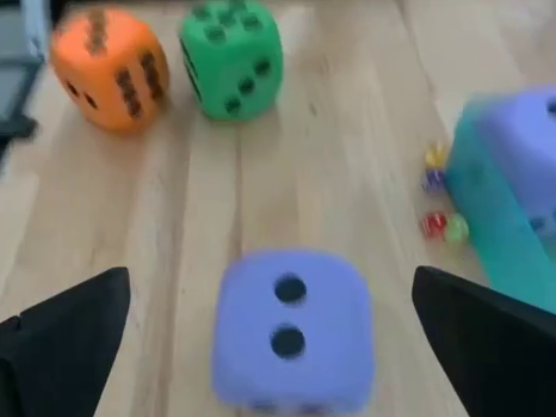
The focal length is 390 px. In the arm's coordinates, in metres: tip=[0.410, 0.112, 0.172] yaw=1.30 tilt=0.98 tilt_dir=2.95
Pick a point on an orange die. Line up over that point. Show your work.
Orange die: pixel (109, 68)
Spot straight below the gripper: (278, 367)
Gap right in the picture ≈ -0.124 m
Gap up in the picture ≈ 0.236 m
Picture right, in the arm's axes = (cos(yaw), sin(yaw)) = (cos(1.30), sin(1.30)) = (0.267, 0.964)
Picture up, in the arm's axes = (-sin(yaw), cos(yaw)) = (-0.964, 0.267)
Move = gap right × picture right + gap up × picture up = -0.124 × (0.267, 0.964) + 0.236 × (-0.964, 0.267) = (-0.261, -0.057) m
Goal = tip + move = (0.410, 0.112) + (-0.261, -0.057) = (0.149, 0.055) m
Distance to move = √((-0.261)² + (-0.057)²) = 0.267 m
Lined up to begin with (within 0.02 m)? 0.267 ≥ 0.02, so no
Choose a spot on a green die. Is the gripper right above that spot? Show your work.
Green die: pixel (230, 43)
Spot straight below the gripper: (278, 367)
Gap right in the picture ≈ -0.022 m
Gap up in the picture ≈ 0.245 m
Picture right, in the arm's axes = (cos(yaw), sin(yaw)) = (cos(1.30), sin(1.30)) = (0.267, 0.964)
Picture up, in the arm's axes = (-sin(yaw), cos(yaw)) = (-0.964, 0.267)
Move = gap right × picture right + gap up × picture up = -0.022 × (0.267, 0.964) + 0.245 × (-0.964, 0.267) = (-0.242, 0.044) m
Goal = tip + move = (0.410, 0.112) + (-0.242, 0.044) = (0.168, 0.156) m
Distance to move = √((-0.242)² + 0.044²) = 0.246 m
Lined up (within 0.02 m)? 0.246 ≥ 0.02, so no
